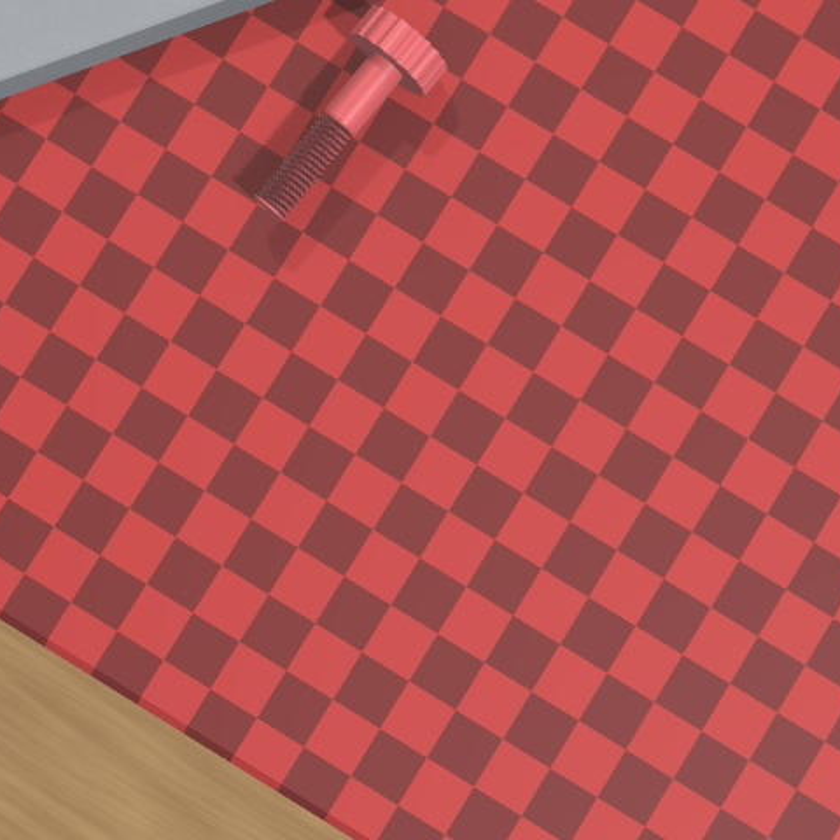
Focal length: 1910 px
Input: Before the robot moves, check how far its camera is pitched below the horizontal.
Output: 85 deg
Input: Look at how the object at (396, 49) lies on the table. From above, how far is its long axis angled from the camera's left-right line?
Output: 51 deg
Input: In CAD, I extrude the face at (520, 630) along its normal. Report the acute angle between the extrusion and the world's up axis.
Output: 0 deg
